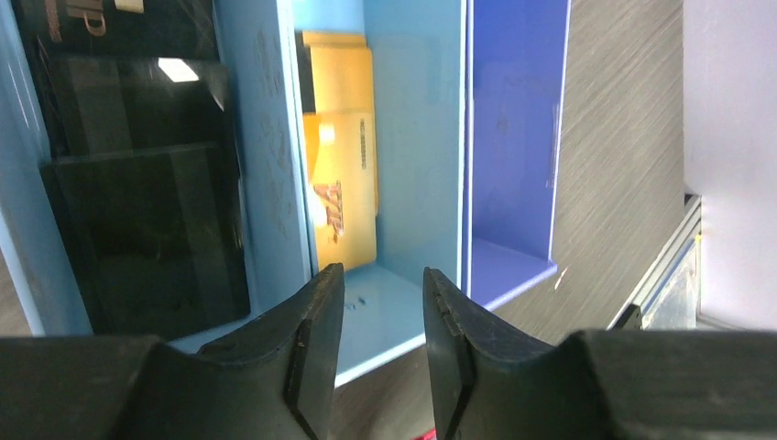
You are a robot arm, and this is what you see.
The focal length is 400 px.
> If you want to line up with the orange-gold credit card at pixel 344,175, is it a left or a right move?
Left
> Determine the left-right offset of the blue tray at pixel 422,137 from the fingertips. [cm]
Right: 1.9cm
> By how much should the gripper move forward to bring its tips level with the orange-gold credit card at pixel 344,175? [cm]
Approx. 7.0cm
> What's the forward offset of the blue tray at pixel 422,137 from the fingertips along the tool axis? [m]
Approx. 0.066m
